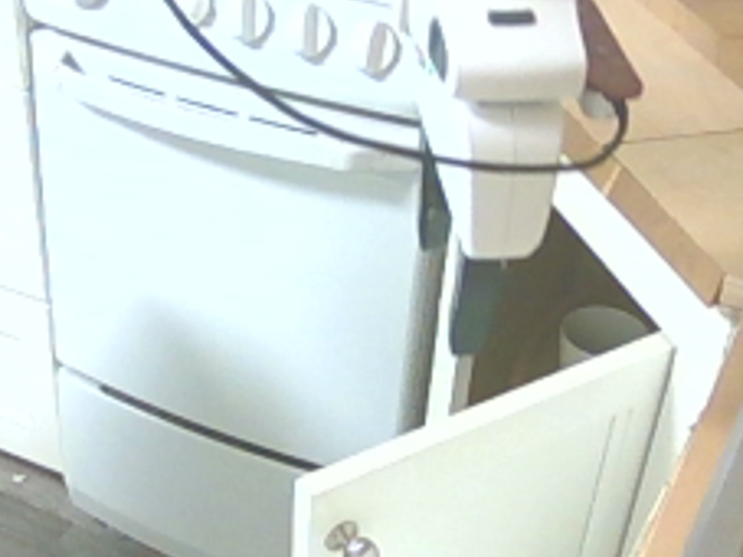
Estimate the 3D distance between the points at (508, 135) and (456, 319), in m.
0.15
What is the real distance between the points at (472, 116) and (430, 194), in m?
0.18
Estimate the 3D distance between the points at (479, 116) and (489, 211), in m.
0.04
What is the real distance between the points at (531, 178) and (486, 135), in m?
0.03
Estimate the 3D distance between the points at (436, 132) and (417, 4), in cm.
9.1
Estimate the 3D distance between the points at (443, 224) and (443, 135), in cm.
11.6
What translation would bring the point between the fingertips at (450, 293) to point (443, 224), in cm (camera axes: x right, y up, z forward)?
-0.2, 4.2, 1.6
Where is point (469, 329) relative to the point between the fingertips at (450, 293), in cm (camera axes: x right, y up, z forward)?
0.6, -2.3, -4.6
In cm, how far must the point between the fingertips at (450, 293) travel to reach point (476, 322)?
5.4
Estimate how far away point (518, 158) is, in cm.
58.8
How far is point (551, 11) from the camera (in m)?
0.59
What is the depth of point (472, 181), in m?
0.59
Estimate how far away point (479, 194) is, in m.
0.60
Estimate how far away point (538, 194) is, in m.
0.60
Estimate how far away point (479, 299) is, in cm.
69.6
